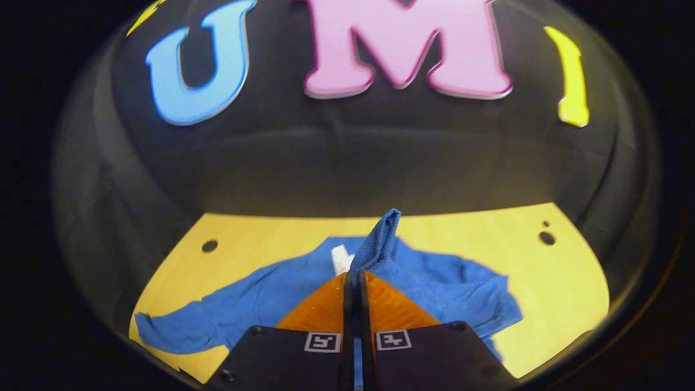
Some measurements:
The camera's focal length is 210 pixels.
> Estimate depth: the surface at 284,287.
Depth: 34.0 centimeters.
> Distance of the surface at 215,220 from camera < 30 centimeters?
No
> Pick the farther one: the surface at 297,79 or the surface at 364,150.
The surface at 364,150 is the farther one.
> Distance between the surface at 215,220 and the surface at 214,162 please
It's about 25.3 centimeters.
> How far off is the surface at 268,83 from whoever took this picture?
Depth: 30.5 centimeters.
> Find out if the surface at 214,162 is farther than 22 centimeters from the camera
Yes
